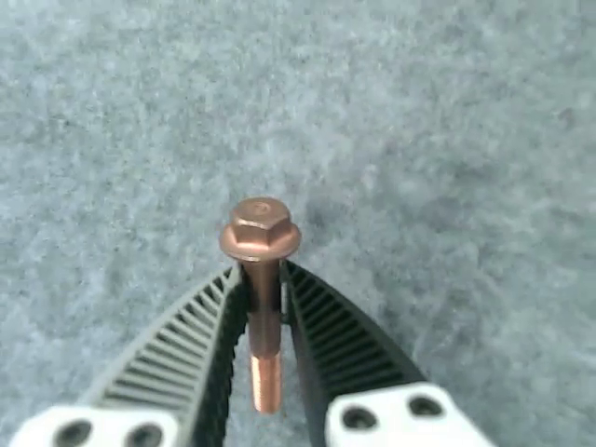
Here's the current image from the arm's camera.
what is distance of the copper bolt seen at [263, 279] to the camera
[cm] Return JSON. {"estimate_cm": 11.6}
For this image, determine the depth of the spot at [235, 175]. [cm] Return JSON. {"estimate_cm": 17.2}
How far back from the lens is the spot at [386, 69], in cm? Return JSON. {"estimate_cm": 18.6}
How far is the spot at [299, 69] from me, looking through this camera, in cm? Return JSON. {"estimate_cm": 18.5}
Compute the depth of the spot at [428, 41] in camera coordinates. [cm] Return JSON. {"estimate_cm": 19.1}
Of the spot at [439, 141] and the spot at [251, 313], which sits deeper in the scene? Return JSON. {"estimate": "spot at [439, 141]"}
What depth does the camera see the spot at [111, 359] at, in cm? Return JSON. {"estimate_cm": 15.3}
